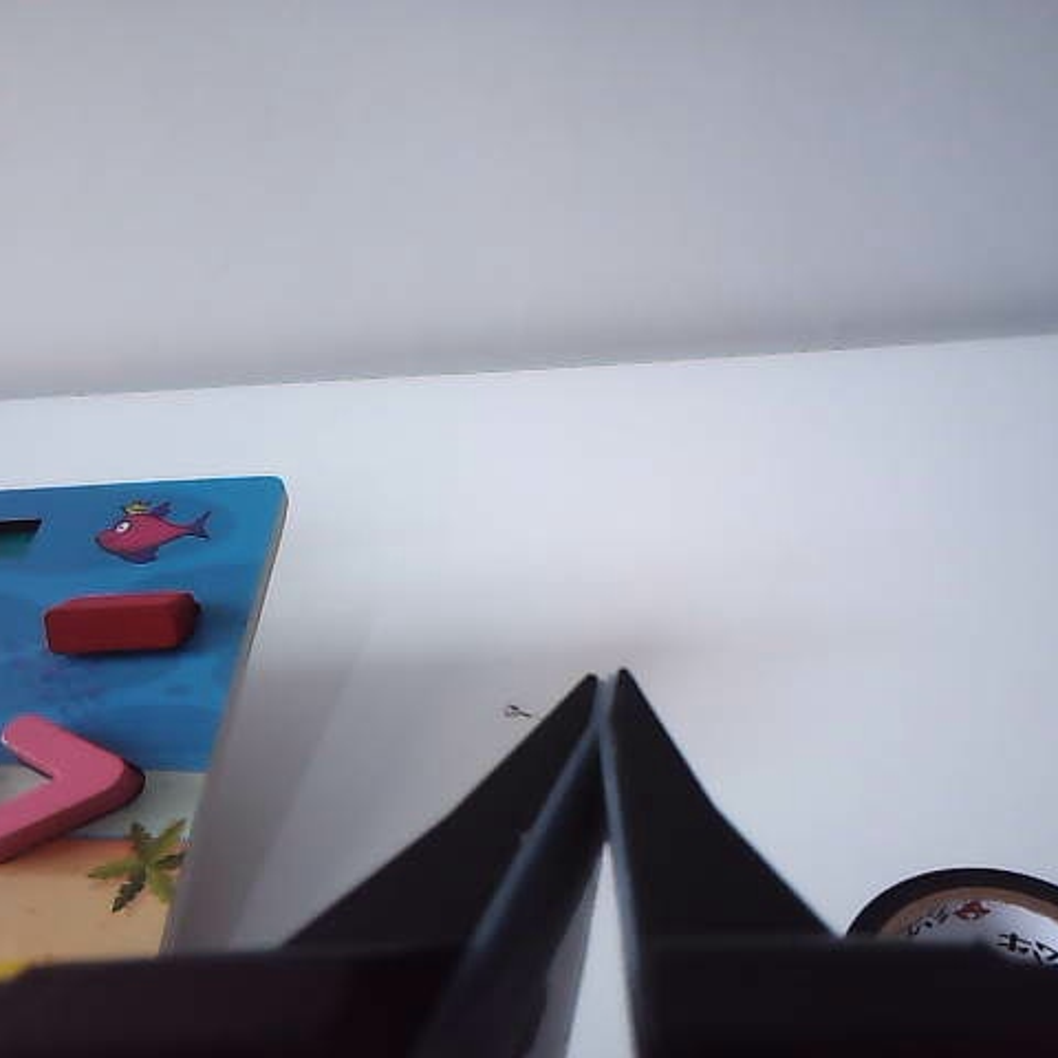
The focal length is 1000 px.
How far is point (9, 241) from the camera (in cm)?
53.4
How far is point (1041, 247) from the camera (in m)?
0.54
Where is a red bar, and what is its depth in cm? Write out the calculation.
Pixel: (122, 624)
Opposite edges: (120, 593), (124, 653)
Apparent size = √((124 − 120)² + (653 − 593)²) = 60 px
Actual size ≈ 1.5 cm
Depth = focal length × actual size ÷ apparent size = 1000 × 1.5 ÷ 60 = 25.0 cm
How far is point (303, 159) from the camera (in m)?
0.52
